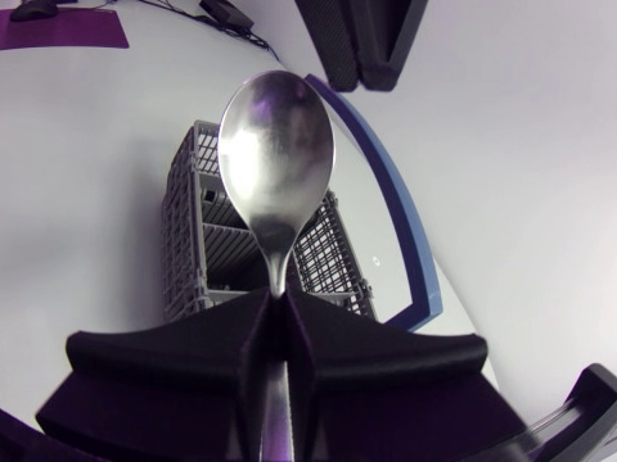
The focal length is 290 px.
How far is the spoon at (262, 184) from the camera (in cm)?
10.7
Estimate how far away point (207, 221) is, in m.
0.267
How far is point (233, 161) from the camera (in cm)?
10.6
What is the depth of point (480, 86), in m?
0.523
